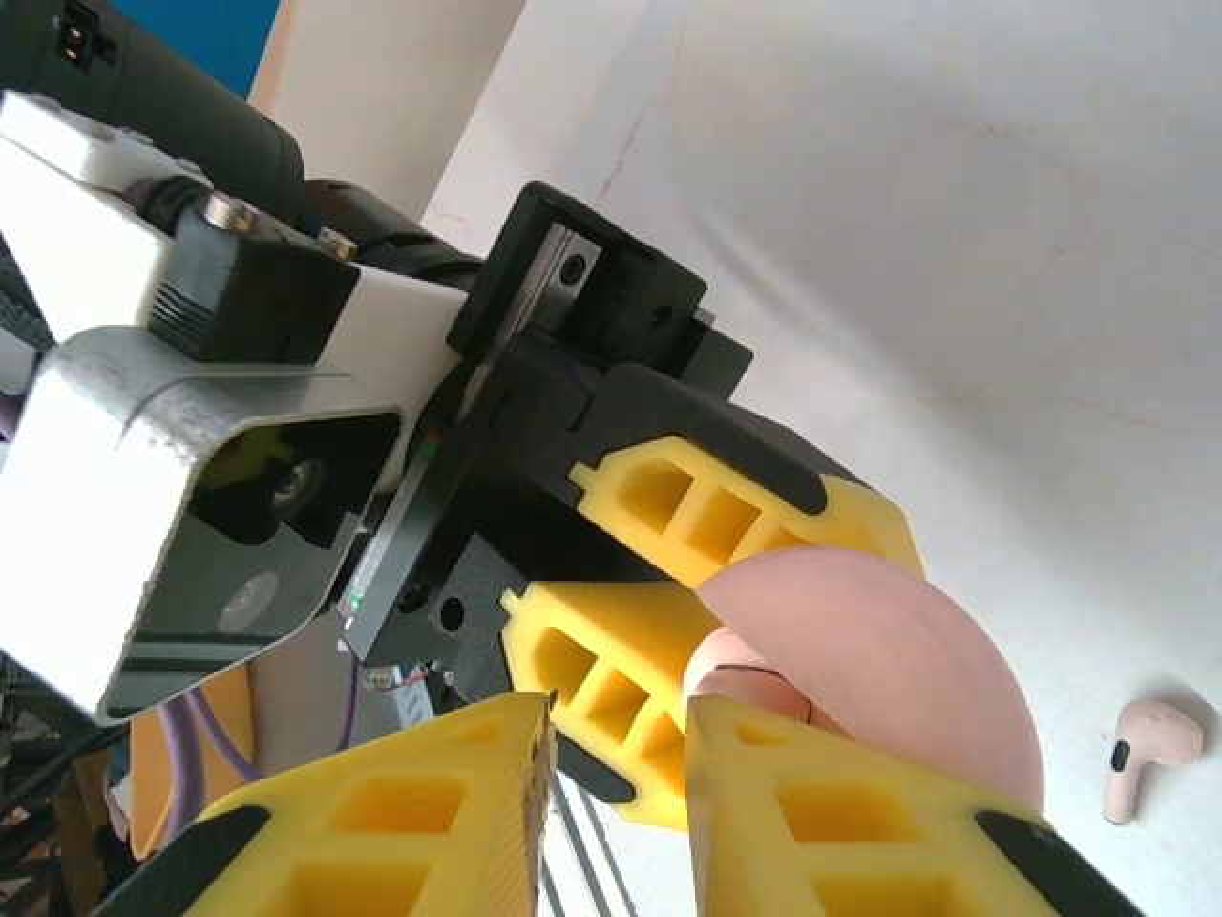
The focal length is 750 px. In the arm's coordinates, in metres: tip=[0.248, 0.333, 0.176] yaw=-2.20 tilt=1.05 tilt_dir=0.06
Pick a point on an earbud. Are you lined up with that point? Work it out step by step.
Earbud: pixel (1156, 734)
Where the gripper would land if it went straight down: (1068, 694)
Offset right in the picture ~ 0.019 m
Offset up in the picture ~ -0.008 m
Picture right, in the arm's axes = (cos(yaw), sin(yaw)) = (cos(-2.20), sin(-2.20)) = (-0.589, -0.808)
Picture up, in the arm's axes = (-sin(yaw), cos(yaw)) = (0.808, -0.589)
Move = offset right * picture right + offset up * picture up = 0.019 * (-0.589, -0.808) + (-0.008) * (0.808, -0.589) = (-0.018, -0.011) m
Goal = tip + move = (0.248, 0.333) + (-0.018, -0.011) = (0.230, 0.322) m
Length of the move = sqrt((-0.018)**2 + (-0.011)**2) = 0.021 m
Lined up (within 0.02 m)? 0.021 >= 0.02, so no
